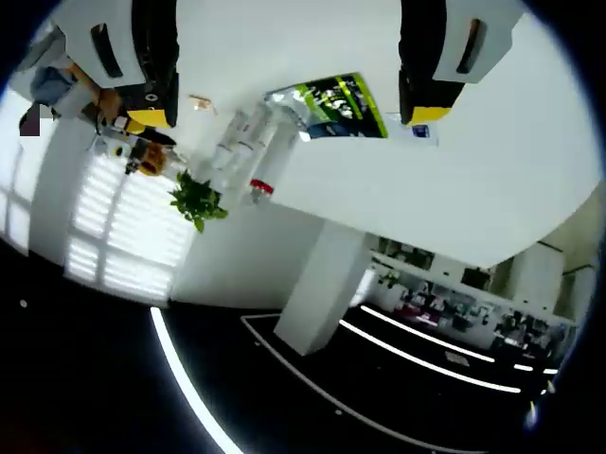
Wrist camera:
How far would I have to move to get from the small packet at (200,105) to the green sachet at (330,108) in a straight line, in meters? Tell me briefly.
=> roughly 0.305m
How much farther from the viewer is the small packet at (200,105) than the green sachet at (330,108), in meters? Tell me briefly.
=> Roughly 0.125m.
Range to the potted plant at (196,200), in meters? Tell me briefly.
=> 0.970m, roughly.
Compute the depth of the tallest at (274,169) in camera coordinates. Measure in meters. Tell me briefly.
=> It's 0.333m away.
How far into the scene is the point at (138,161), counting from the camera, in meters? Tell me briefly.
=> Maybe 0.702m.
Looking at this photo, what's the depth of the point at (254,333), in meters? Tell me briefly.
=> The point at (254,333) sits about 2.728m away.
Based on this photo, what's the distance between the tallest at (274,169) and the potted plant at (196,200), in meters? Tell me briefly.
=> I get 0.794m.
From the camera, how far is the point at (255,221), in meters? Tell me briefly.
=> Depth: 3.063m.
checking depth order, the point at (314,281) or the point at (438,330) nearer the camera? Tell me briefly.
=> The point at (314,281) is closer to the camera.
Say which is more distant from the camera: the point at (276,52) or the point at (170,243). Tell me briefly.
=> The point at (170,243) is the farther one.
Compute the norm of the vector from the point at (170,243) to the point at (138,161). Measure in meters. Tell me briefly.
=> I get 1.890m.
